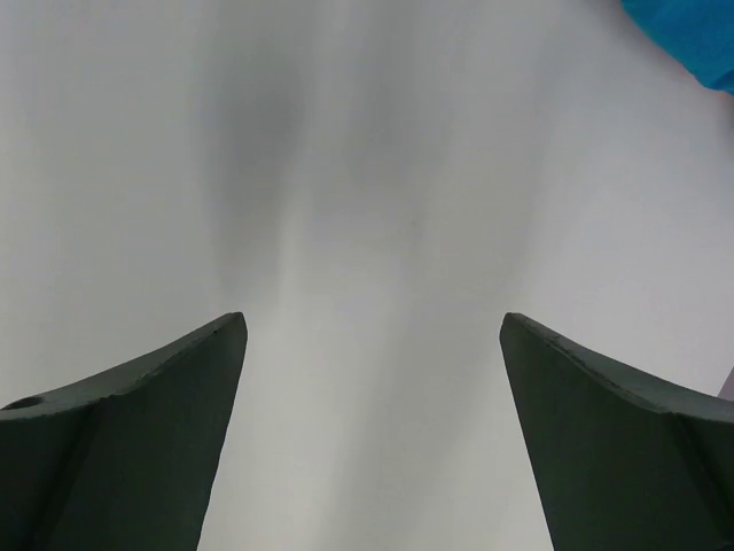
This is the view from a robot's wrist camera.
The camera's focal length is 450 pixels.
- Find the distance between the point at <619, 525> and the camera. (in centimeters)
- 8.2 cm
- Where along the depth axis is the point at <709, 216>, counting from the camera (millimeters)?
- 223 mm
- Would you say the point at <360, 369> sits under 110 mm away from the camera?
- No
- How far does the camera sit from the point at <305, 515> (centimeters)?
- 23.9 cm
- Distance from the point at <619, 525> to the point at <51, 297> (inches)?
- 7.9 in
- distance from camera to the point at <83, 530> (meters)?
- 0.063 m
